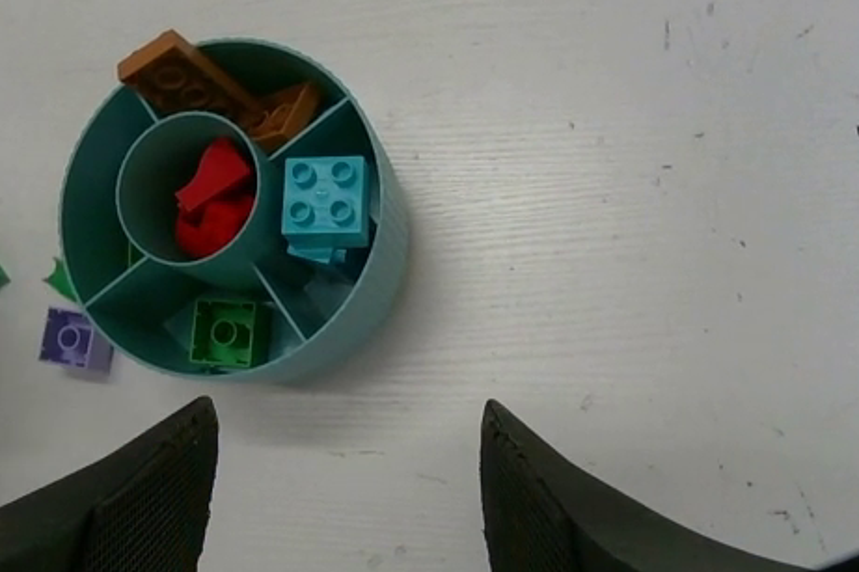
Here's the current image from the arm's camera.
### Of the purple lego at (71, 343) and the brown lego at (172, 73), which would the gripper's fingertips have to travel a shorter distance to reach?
brown lego

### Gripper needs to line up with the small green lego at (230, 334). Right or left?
left

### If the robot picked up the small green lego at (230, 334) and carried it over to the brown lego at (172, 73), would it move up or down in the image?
up

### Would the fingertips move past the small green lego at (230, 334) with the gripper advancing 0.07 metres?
No.

